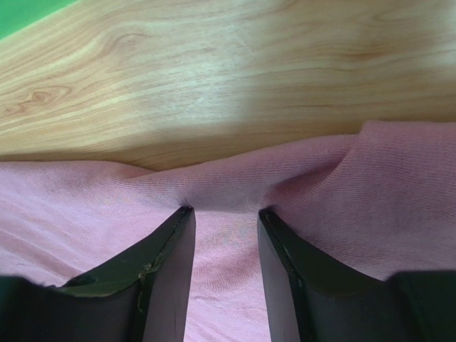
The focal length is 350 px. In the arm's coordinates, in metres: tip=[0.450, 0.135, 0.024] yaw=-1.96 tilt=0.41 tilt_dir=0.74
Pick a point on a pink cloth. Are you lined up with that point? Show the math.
Pink cloth: at (410, 196)
Spot straight below the gripper: (225, 211)
Offset right in the picture ≈ 0.064 m
Offset up in the picture ≈ 0.034 m
Picture right, in the arm's axes = (cos(yaw), sin(yaw)) = (cos(-1.96), sin(-1.96)) = (-0.379, -0.925)
Picture up, in the arm's axes = (-sin(yaw), cos(yaw)) = (0.925, -0.379)
Move = offset right × picture right + offset up × picture up = 0.064 × (-0.379, -0.925) + 0.034 × (0.925, -0.379) = (0.007, -0.072) m
New position = tip + move = (0.450, 0.135) + (0.007, -0.072) = (0.457, 0.063) m
Distance to move = √(0.007² + (-0.072)²) = 0.072 m
Lined up (within 0.02 m)? 0.072 ≥ 0.02, so no
